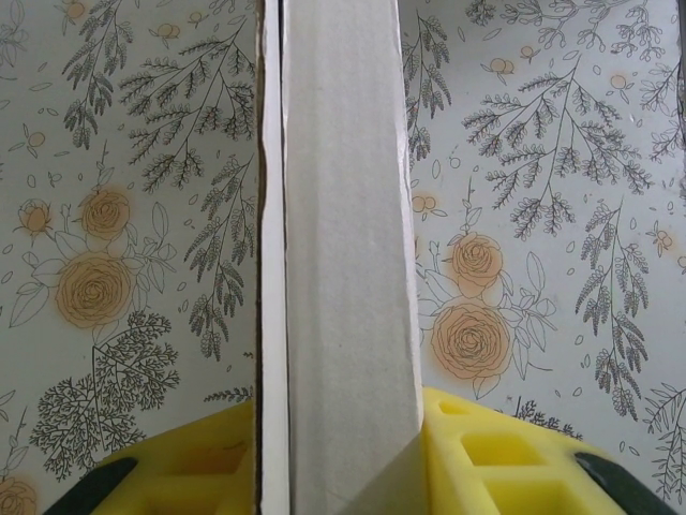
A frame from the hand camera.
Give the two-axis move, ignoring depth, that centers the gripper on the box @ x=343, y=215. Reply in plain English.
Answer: Adjust 0.2 cm left and 4.5 cm up.
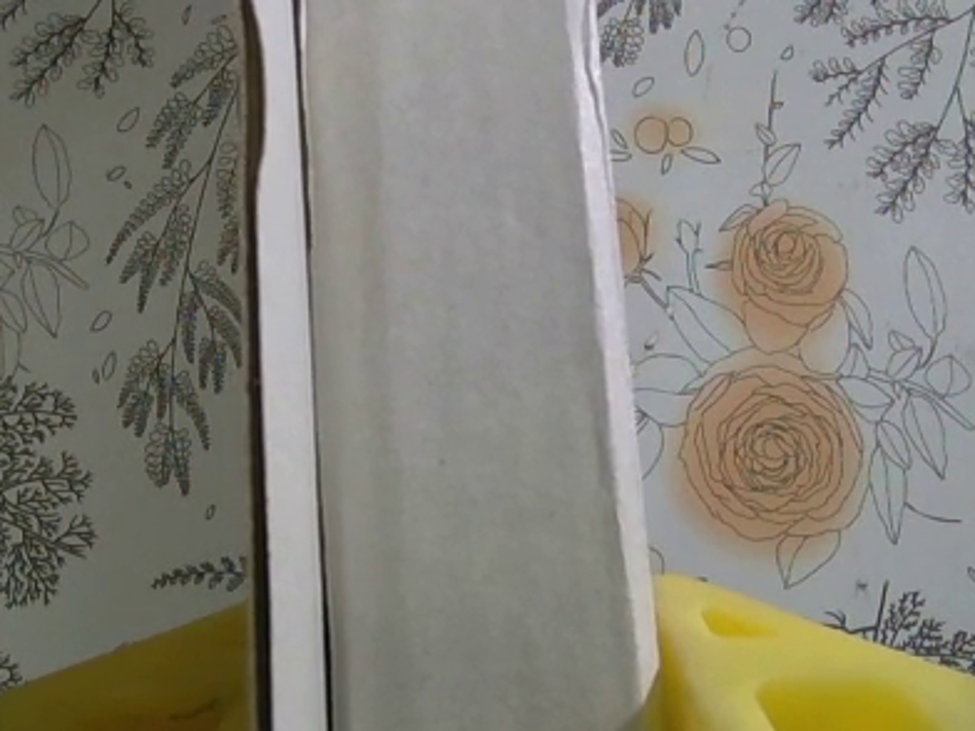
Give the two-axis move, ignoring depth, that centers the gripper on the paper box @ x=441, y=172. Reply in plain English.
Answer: Adjust 0.4 cm left and 4.5 cm up.
